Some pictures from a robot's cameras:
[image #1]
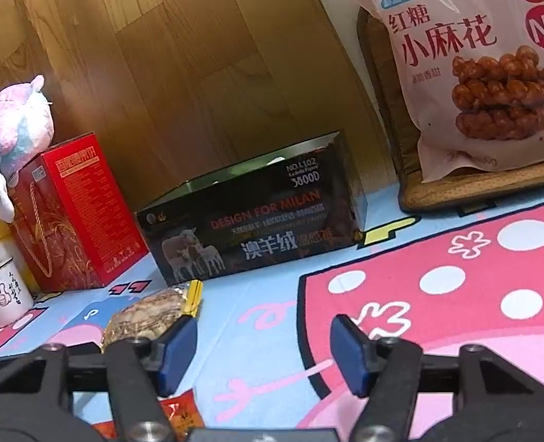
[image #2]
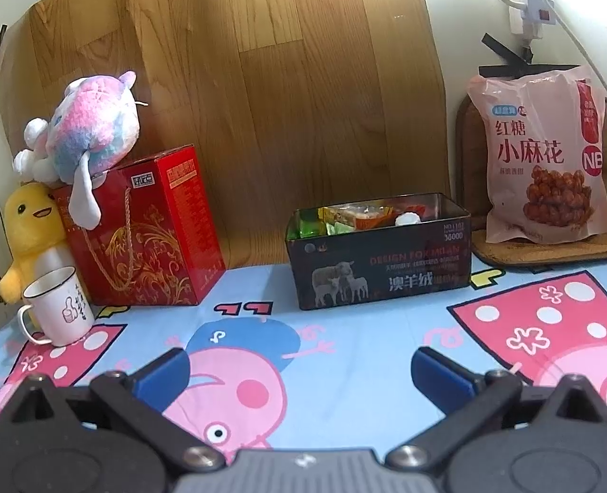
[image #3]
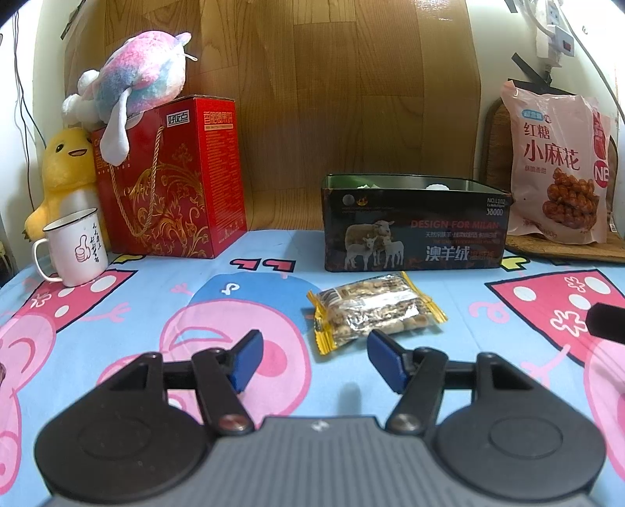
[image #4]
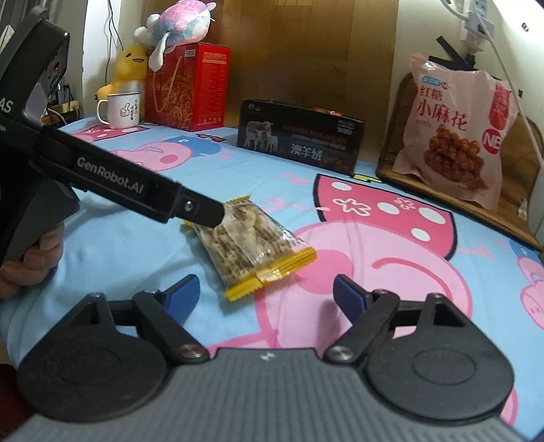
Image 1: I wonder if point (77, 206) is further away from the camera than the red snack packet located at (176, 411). yes
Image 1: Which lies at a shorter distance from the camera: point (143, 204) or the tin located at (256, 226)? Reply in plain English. Point (143, 204) and the tin located at (256, 226) differ in depth, and the closer of them is the tin located at (256, 226).
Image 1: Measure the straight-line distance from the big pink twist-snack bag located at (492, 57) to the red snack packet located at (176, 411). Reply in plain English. Measured in 3D, the distance from the big pink twist-snack bag located at (492, 57) to the red snack packet located at (176, 411) is 36.2 cm.
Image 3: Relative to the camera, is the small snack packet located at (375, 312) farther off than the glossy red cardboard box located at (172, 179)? no
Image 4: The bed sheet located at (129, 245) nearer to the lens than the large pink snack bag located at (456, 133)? yes
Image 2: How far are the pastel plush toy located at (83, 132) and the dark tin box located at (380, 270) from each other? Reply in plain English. The real-world distance between the pastel plush toy located at (83, 132) and the dark tin box located at (380, 270) is approximately 38.9 cm.
